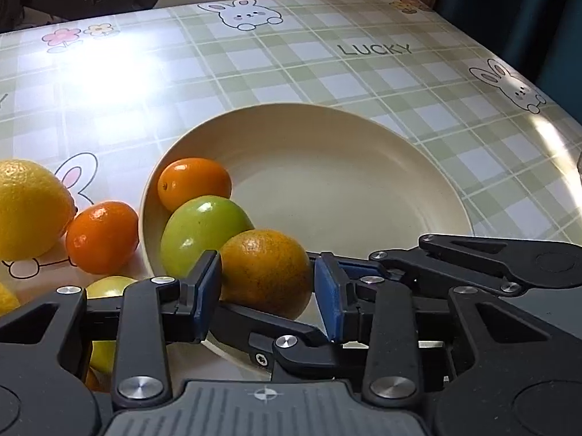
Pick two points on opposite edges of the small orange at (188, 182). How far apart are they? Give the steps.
True span ≈ 4.1 cm
Endpoints: (156, 191), (227, 172)
Span in the image = √((227 − 156)² + (191 − 172)²) = 73 px
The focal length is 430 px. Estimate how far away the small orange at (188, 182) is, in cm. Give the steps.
Distance = focal length × true span ÷ span in the image = 430 × 4.1 ÷ 73 = 24.2 cm
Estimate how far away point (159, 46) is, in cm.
39.6
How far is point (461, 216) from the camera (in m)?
0.251
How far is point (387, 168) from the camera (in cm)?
29.2
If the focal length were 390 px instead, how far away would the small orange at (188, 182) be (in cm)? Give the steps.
Distance = focal length × true span ÷ span in the image = 390 × 4.1 ÷ 73 = 21.9 cm
